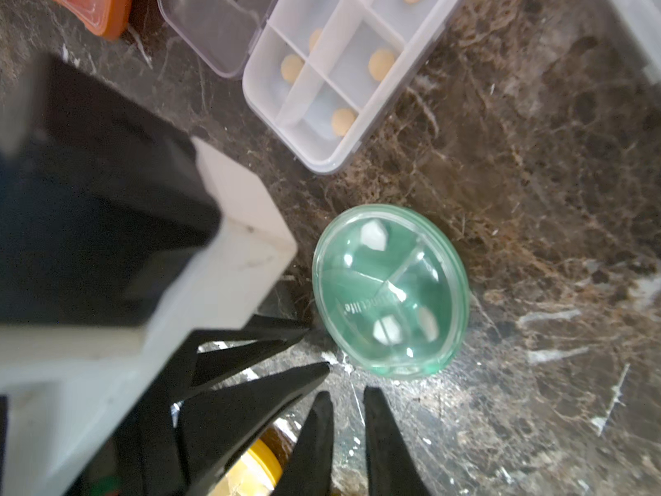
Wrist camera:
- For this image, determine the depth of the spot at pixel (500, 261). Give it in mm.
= 119
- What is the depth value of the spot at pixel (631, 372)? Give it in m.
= 0.106
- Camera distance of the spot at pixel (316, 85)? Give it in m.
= 0.132
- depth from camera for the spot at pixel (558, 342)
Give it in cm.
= 11.6
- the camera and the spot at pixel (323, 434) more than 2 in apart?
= Yes
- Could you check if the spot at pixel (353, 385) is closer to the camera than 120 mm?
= No
